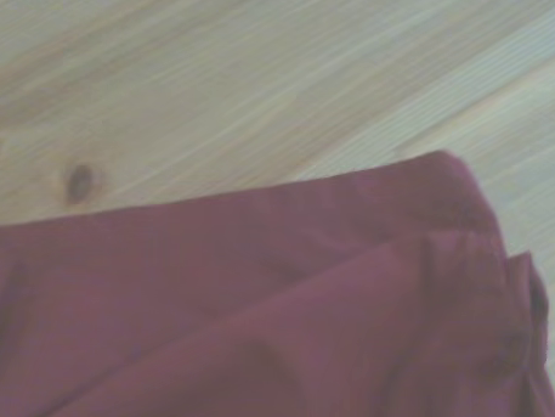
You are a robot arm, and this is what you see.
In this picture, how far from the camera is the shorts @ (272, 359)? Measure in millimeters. 283 millimetres
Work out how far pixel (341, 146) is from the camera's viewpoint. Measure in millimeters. 327 millimetres
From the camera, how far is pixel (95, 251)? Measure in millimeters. 316 millimetres
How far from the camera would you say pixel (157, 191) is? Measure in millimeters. 327 millimetres
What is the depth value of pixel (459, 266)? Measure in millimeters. 290 millimetres
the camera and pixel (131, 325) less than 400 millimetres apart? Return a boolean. true
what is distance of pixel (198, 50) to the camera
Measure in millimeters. 355 millimetres
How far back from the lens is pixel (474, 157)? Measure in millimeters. 318 millimetres
